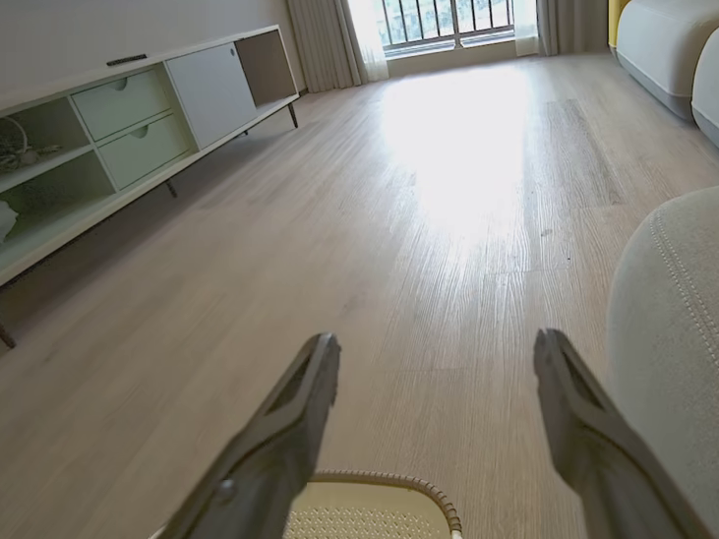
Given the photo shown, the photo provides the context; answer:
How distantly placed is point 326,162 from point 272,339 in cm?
117.1

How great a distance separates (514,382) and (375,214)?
81.4 centimetres

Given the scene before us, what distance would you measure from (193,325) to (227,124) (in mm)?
1144

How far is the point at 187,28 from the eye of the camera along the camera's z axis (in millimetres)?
2442

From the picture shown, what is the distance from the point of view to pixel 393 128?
2.272m

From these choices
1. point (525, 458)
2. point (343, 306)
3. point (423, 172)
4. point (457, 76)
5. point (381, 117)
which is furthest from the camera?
point (457, 76)

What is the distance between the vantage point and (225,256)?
1.464m

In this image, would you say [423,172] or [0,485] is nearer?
[0,485]

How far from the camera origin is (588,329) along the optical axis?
2.615 ft

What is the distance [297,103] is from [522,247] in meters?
2.632

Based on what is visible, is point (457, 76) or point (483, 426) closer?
point (483, 426)

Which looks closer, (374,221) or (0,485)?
(0,485)

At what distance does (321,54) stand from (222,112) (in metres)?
1.735

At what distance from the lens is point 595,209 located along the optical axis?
3.758 feet

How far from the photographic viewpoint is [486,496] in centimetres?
59.6

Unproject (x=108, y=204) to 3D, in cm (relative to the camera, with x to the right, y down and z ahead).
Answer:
(-71.5, -18.7, 152.4)

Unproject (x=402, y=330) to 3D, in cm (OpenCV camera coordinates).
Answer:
(8.4, 12.0, 93.5)

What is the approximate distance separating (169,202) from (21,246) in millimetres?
742

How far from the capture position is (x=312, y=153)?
7.246 feet

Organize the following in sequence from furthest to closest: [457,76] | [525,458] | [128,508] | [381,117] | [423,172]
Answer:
[457,76]
[381,117]
[423,172]
[128,508]
[525,458]

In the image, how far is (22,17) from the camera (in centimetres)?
167.4

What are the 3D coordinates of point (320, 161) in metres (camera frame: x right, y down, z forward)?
(-0.156, -0.441, 2.068)

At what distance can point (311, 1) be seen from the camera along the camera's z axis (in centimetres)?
334.2
